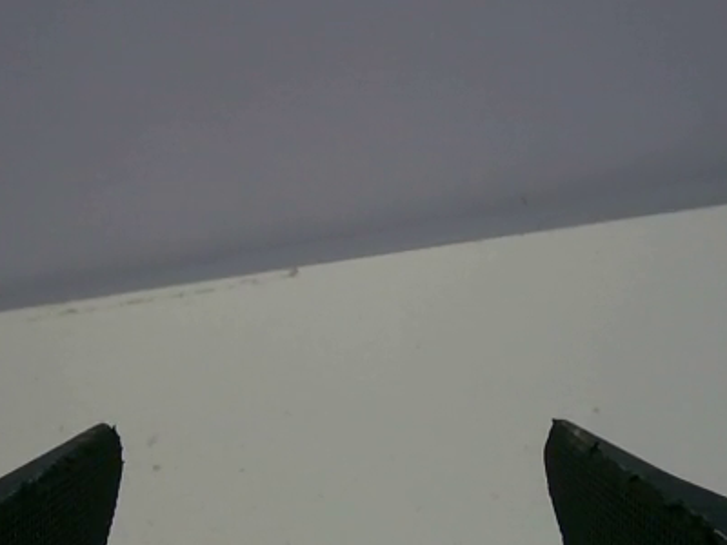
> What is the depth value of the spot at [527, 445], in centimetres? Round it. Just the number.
47
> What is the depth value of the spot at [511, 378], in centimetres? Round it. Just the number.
52
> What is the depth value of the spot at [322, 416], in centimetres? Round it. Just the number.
53
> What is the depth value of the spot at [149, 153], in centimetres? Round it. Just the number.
62
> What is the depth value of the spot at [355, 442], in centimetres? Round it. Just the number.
50
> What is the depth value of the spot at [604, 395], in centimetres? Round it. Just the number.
49
